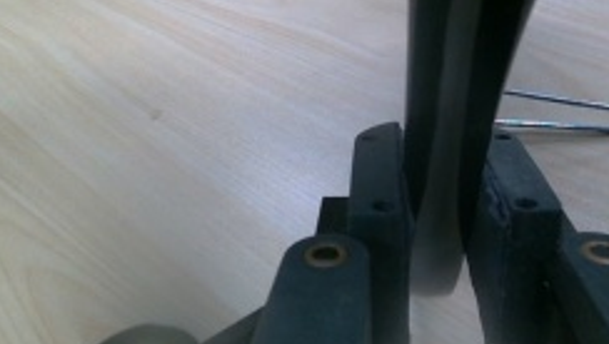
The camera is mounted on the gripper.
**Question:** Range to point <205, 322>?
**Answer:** Depth: 197 mm.

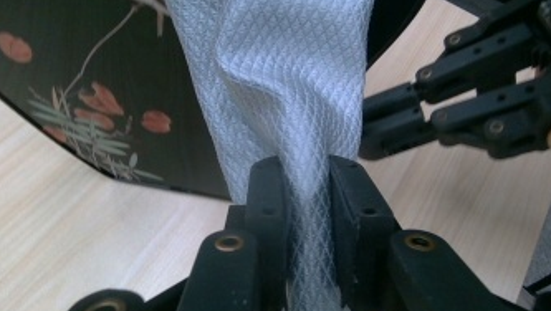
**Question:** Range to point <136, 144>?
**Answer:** Depth: 206 mm.

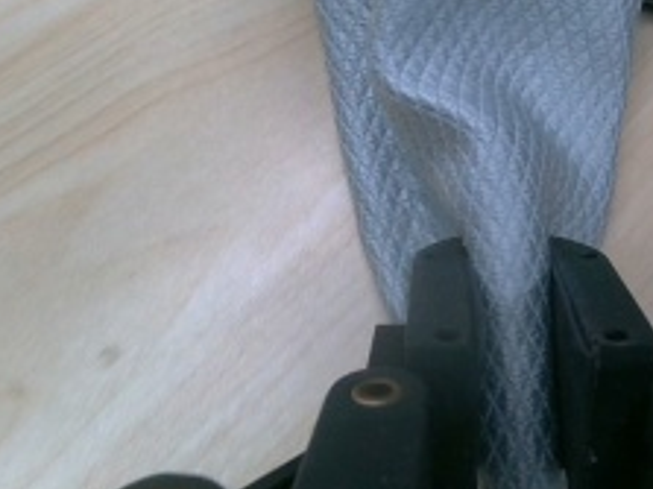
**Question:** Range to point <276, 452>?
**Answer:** Depth: 112 mm.

